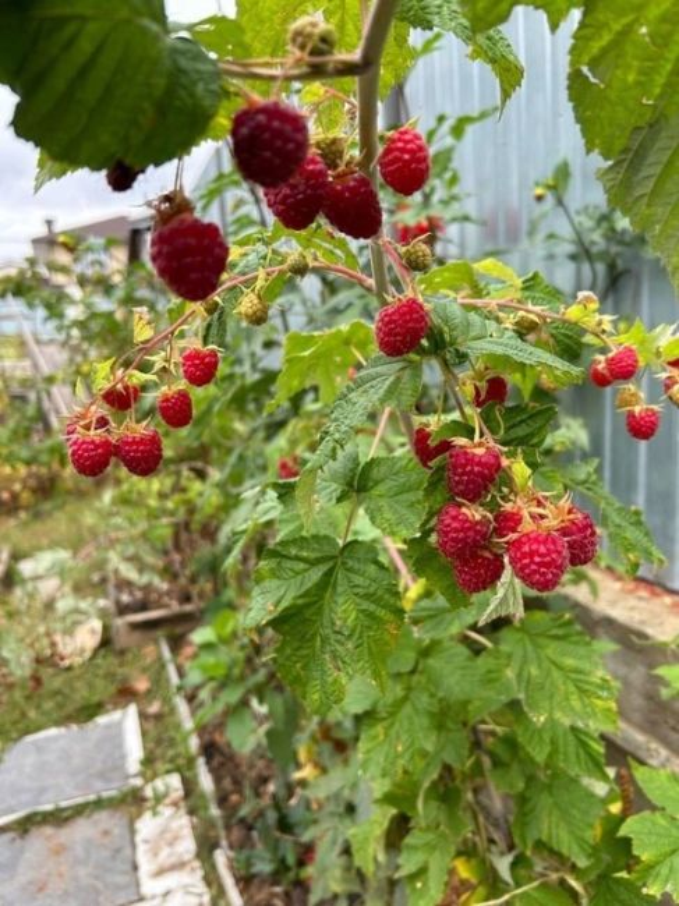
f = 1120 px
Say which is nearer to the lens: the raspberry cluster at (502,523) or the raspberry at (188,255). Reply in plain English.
The raspberry is in front.

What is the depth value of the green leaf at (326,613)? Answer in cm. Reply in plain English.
It's 44.1 cm away.

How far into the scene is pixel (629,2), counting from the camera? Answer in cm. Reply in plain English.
32.5 cm, roughly.

